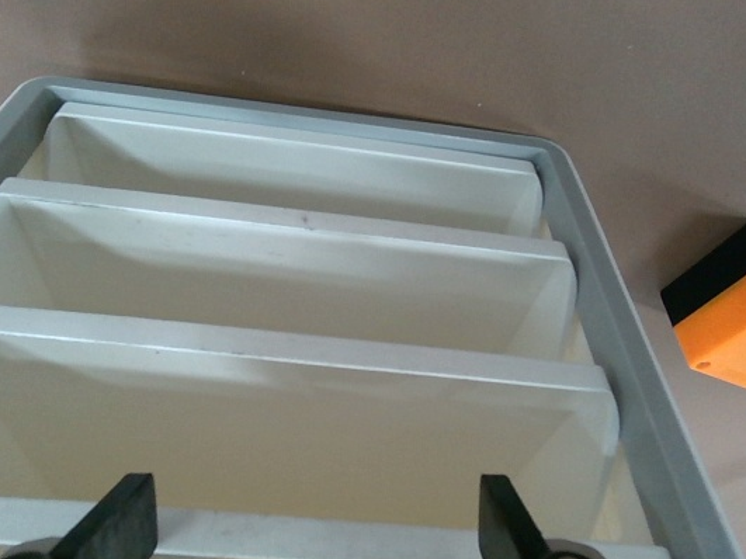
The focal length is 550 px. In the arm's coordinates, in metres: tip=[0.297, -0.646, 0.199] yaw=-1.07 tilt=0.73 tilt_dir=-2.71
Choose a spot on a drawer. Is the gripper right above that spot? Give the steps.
Drawer: pixel (363, 542)
Spot straight below the gripper: (318, 503)
Error right in the picture ≈ 0.014 m
Error up in the picture ≈ 0.005 m, ignoring height (the point only appears below the landing spot because of the viewpoint)
Picture right, in the arm's axes = (cos(yaw), sin(yaw)) = (cos(-1.07), sin(-1.07)) = (0.480, -0.877)
Picture up, in the arm's axes = (-sin(yaw), cos(yaw)) = (0.877, 0.480)
Move = error right × picture right + error up × picture up = 0.014 × (0.480, -0.877) + 0.005 × (0.877, 0.480) = (0.011, -0.010) m
New position = tip + move = (0.297, -0.646) + (0.011, -0.010) = (0.308, -0.656) m
Length of the move = √(0.011² + (-0.010)²) = 0.015 m
Lined up (within 0.02 m)? 0.015 < 0.02, so yes
